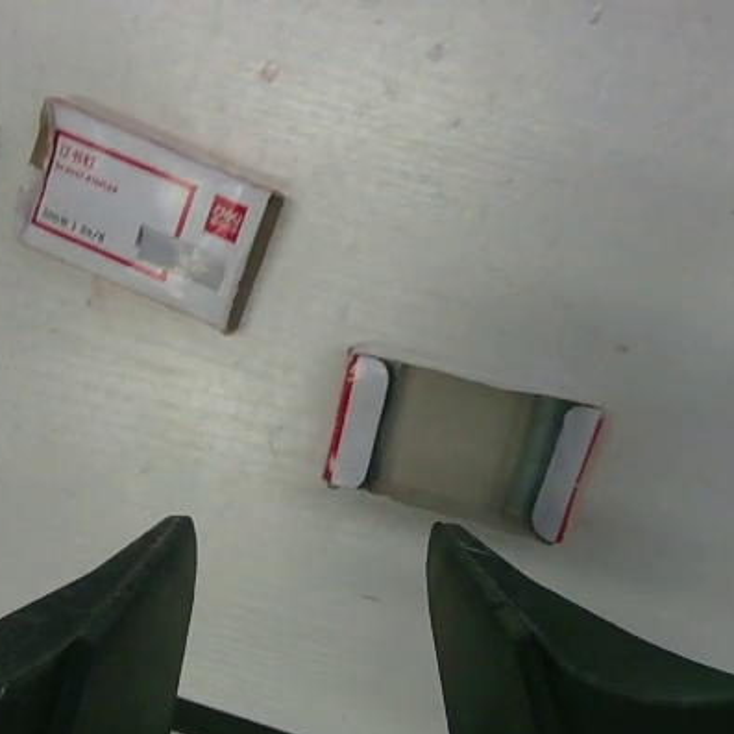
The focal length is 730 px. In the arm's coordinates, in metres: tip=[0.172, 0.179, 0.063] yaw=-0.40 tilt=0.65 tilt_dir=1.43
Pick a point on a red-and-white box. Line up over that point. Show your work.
Red-and-white box: at (128, 207)
Where the gripper would land: (350, 464)
Offset right in the image ~ -0.059 m
Offset up in the image ~ 0.067 m
Image right, in the arm's axes = (cos(yaw), sin(yaw)) = (cos(-0.40), sin(-0.40)) = (0.921, -0.389)
Image up, in the arm's axes = (-sin(yaw), cos(yaw)) = (0.389, 0.921)
Move = offset right * image right + offset up * image up = -0.059 * (0.921, -0.389) + 0.067 * (0.389, 0.921) = (-0.028, 0.085) m
Goal = tip + move = (0.172, 0.179) + (-0.028, 0.085) = (0.144, 0.264) m
Distance to move = sqrt((-0.028)**2 + 0.085**2) = 0.089 m
Lined up already (within 0.02 m)? 0.089 >= 0.02, so no
